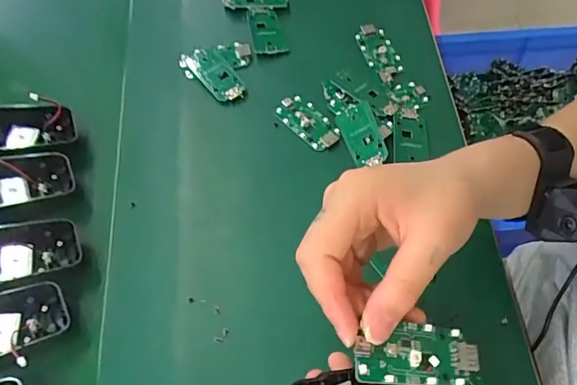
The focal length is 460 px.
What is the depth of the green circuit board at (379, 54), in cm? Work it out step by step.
Edge pixels: (360, 25), (394, 80)
Actual size ≈ 6.2 cm
Size in the image = sqrt((394 - 360)^2 + (80 - 25)^2) = 65 px
Distance from the camera = focal length * actual size / size in the image = 460 * 6.2 / 65 = 43.9 cm
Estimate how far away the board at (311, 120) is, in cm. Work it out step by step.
Edge pixels: (282, 99), (335, 145)
Actual size ≈ 6.1 cm
Size in the image = sqrt((335 - 282)^2 + (145 - 99)^2) = 70 px
Distance from the camera = focal length * actual size / size in the image = 460 * 6.1 / 70 = 40.1 cm
